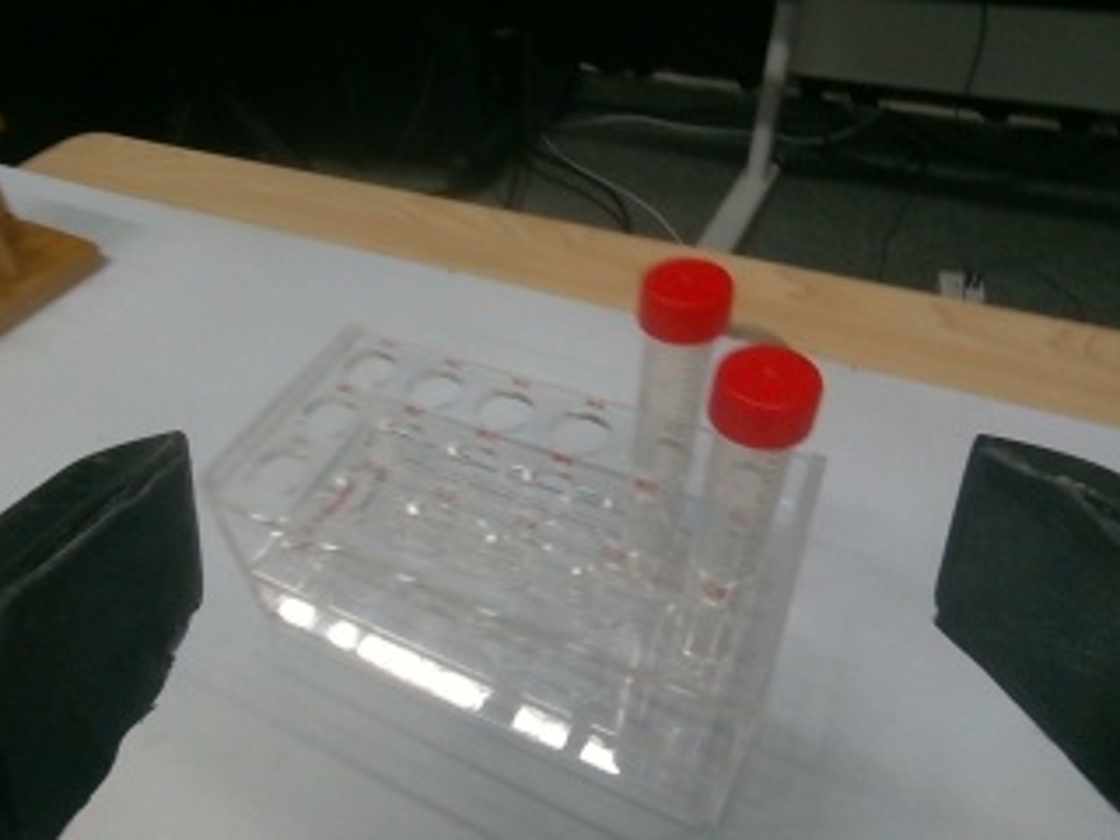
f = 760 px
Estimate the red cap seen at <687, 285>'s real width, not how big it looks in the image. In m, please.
It measures about 0.019 metres.

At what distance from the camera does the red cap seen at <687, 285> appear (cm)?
It's about 16.8 centimetres away.

